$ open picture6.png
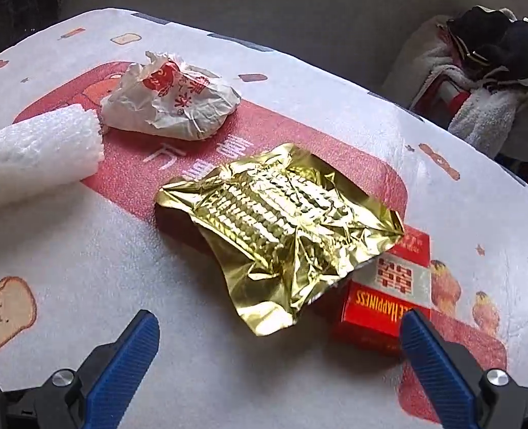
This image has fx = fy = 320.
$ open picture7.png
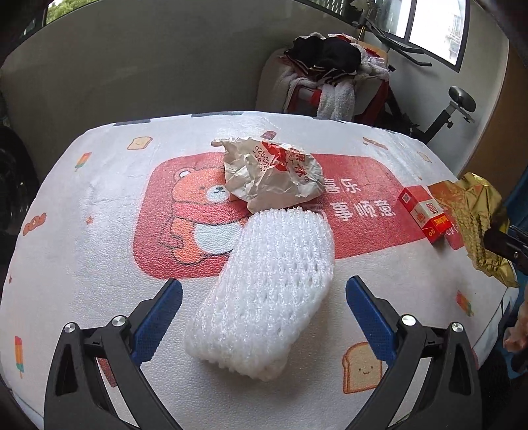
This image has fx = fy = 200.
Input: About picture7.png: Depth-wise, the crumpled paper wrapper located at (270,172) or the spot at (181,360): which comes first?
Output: spot at (181,360)
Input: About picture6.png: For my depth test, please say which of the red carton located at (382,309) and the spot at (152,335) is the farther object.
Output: red carton located at (382,309)
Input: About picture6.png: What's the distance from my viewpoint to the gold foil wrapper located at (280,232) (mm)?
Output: 165
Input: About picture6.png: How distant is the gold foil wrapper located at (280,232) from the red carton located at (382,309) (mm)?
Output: 69
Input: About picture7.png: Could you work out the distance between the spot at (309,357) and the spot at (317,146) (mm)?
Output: 305
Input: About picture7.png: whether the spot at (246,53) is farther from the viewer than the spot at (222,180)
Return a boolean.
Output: true
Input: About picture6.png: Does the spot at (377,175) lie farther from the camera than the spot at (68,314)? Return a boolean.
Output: true
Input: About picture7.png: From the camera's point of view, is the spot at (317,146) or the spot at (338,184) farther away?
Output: spot at (317,146)
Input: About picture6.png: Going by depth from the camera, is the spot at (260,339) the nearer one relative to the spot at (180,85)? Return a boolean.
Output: true
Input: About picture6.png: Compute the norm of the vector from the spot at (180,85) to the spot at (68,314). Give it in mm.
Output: 196
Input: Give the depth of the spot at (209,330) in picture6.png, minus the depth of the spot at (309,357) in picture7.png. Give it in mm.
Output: 32
